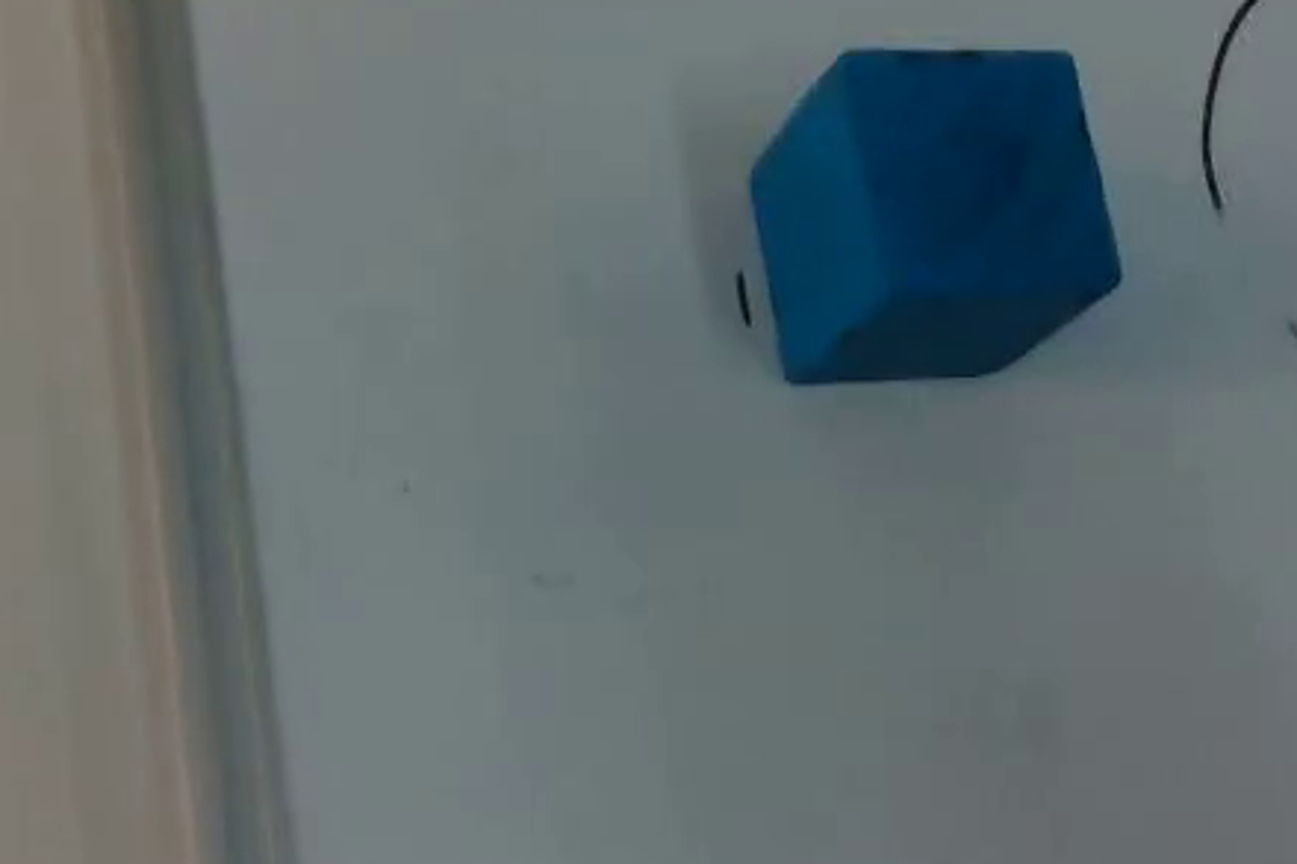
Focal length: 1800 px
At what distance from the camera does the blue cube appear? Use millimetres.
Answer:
330mm
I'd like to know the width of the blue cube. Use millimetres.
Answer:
67mm
